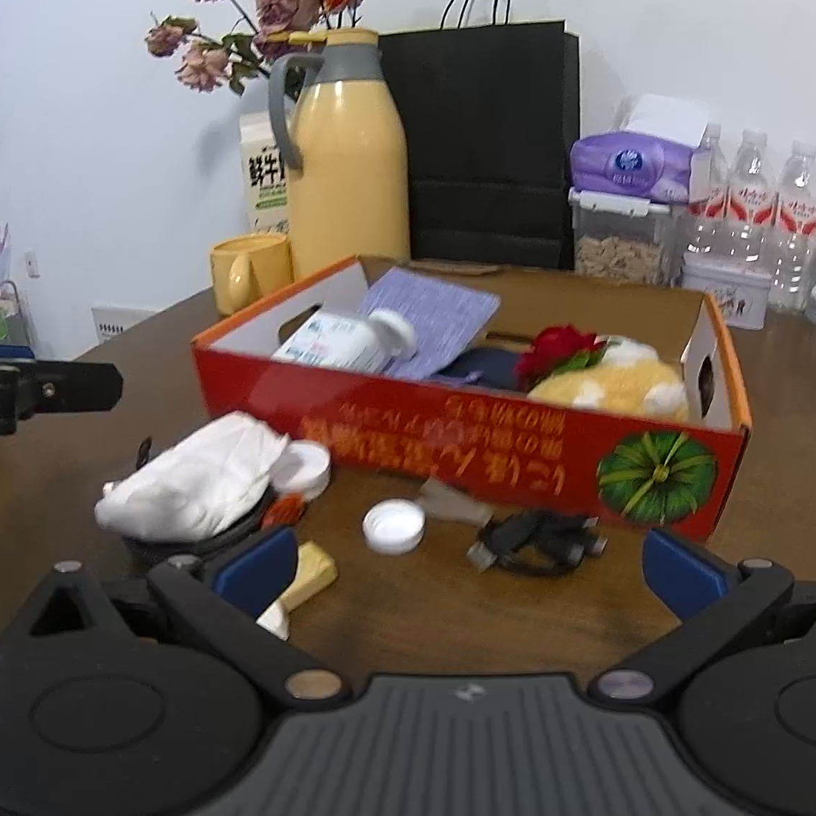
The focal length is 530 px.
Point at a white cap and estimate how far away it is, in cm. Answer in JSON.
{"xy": [393, 526], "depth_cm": 26.0}
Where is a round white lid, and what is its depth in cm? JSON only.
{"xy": [304, 467], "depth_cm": 28.8}
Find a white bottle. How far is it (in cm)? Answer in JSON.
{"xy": [347, 342], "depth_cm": 33.1}
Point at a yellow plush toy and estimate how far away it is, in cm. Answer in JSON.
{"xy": [613, 381], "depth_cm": 29.8}
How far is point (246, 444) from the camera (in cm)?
28.5
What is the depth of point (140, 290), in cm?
105.1
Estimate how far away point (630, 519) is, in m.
0.263
